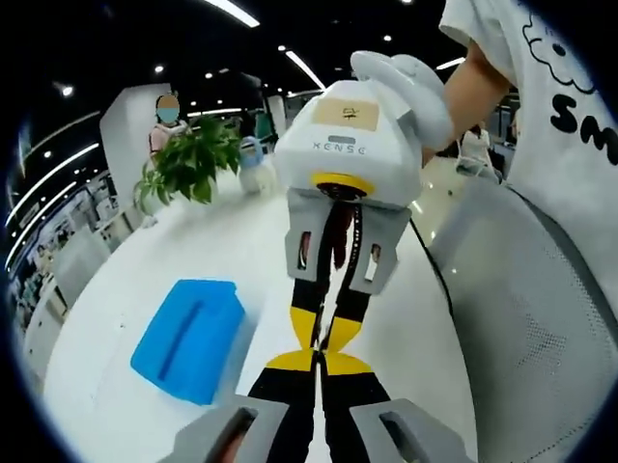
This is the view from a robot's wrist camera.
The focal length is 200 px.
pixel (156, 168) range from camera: 42.4 centimeters
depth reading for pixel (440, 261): 29.0 centimeters
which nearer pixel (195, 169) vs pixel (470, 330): Pixel (470, 330)
